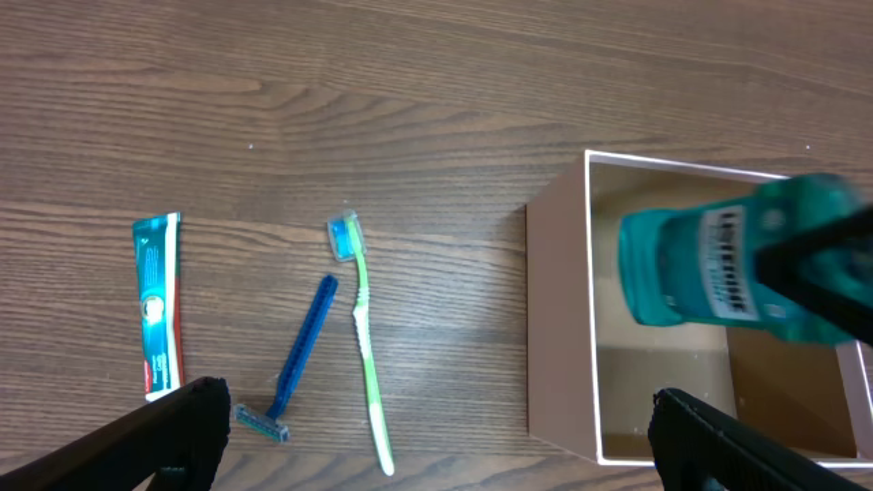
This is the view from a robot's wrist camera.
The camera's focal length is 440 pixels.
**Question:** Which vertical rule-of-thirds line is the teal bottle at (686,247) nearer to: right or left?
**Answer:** Right.

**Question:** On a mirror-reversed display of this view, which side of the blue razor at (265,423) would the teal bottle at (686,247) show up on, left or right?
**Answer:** Left.

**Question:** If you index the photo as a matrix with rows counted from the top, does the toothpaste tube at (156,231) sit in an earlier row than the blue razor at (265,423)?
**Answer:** Yes.

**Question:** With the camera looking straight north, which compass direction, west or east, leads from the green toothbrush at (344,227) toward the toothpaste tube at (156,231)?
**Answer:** West.

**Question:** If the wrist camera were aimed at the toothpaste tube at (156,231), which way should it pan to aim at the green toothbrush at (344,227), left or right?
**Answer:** Right.

